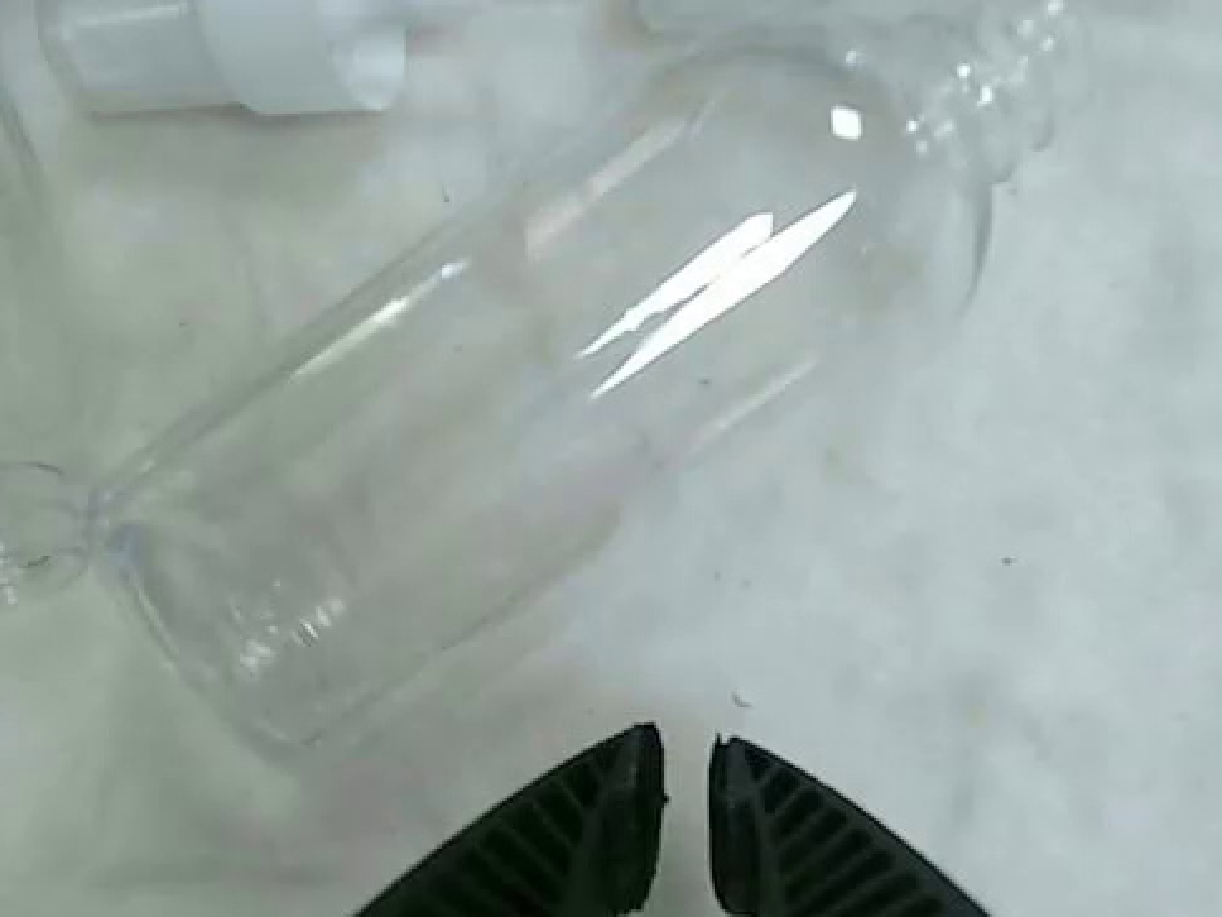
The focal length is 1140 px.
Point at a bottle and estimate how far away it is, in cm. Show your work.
Location: (382, 461)
Edge pixels: (494, 199), (665, 468)
Size in pixels = √((665 - 494)² + (468 - 199)²) = 319 px
Physical size ≈ 5.3 cm
Distance = focal length · physical size / size in pixels = 1140 · 5.3 / 319 = 18.9 cm
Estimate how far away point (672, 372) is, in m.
0.19
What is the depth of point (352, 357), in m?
0.19
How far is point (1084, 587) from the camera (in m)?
0.19
